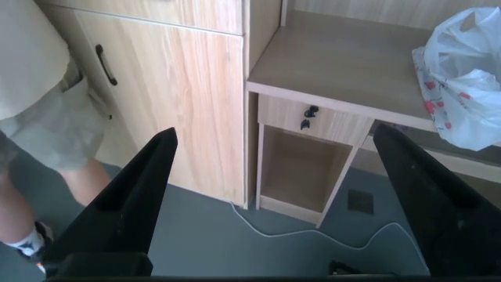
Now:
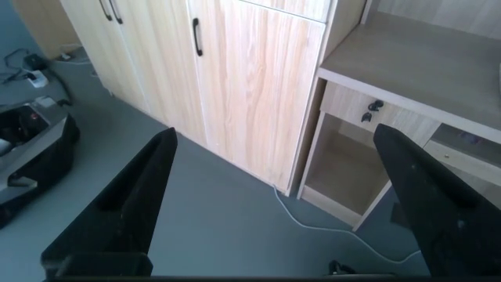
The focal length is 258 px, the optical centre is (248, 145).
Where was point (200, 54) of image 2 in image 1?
[115, 83]
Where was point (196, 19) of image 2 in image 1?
[98, 46]
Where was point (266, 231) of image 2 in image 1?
[231, 252]
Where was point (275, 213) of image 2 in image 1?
[237, 230]
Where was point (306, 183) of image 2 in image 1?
[262, 193]
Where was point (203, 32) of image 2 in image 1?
[110, 59]
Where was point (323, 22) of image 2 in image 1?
[240, 34]
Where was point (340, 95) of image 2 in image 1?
[275, 106]
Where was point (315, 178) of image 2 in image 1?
[270, 187]
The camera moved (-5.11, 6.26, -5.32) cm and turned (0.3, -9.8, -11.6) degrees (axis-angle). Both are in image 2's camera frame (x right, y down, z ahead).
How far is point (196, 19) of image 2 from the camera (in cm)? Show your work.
In image 1: (98, 46)
Lens distortion: small
With the camera's turn undone = (98, 46) rotated by (-0.3, 9.8, 11.6) degrees = (173, 33)
Disparity in x = 173 − 196 = -23 px
Pixels from centre = 173 − 248 = -75 px
Depth = (focal length × move right − pixels from centre × move ahead) ÷ disparity = (258 × (-5.11) − (-75) × (-5.32)) ÷ (-23) = (-1318.38 − 399) ÷ (-23) = -1717.38 ÷ (-23) = 74.7 cm
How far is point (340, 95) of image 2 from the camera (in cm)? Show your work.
In image 1: (275, 106)
Lens distortion: small
With the camera's turn undone = (275, 106) rotated by (-0.3, 9.8, 11.6) degrees = (328, 117)
Disparity in y = 117 − 95 = 22 px
Pixels from centre = 117 − 145 = -28 px
Depth = (focal length × move down − pixels from centre × move ahead) ÷ disparity = (258 × 6.26 − (-28) × (-5.32)) ÷ 22 = (1615.08 − 148.96) ÷ 22 = 1466.12 ÷ 22 = 66.6 cm
